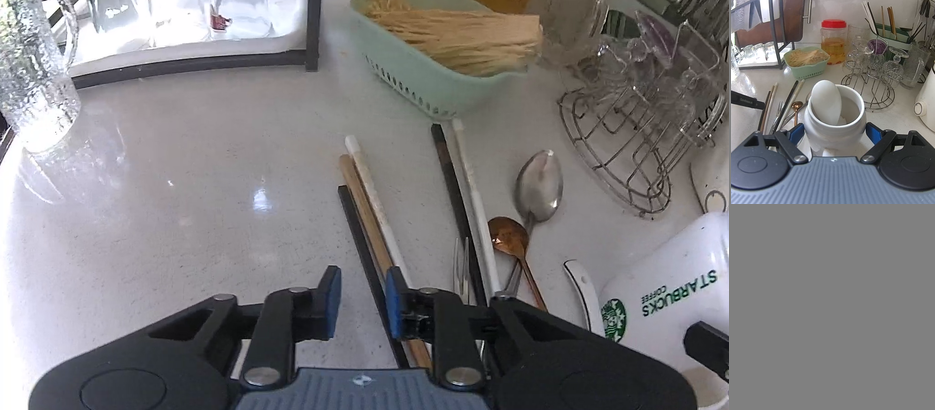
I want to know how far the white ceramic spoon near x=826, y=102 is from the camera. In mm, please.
127mm

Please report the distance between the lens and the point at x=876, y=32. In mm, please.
321mm

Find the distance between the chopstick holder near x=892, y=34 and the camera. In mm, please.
328mm

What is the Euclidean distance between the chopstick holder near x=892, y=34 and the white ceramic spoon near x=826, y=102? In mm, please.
384mm

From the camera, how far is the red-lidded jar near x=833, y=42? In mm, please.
386mm

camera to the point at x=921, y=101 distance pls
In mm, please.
256mm

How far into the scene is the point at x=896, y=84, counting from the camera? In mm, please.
327mm

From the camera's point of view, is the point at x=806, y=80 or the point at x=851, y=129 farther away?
the point at x=806, y=80

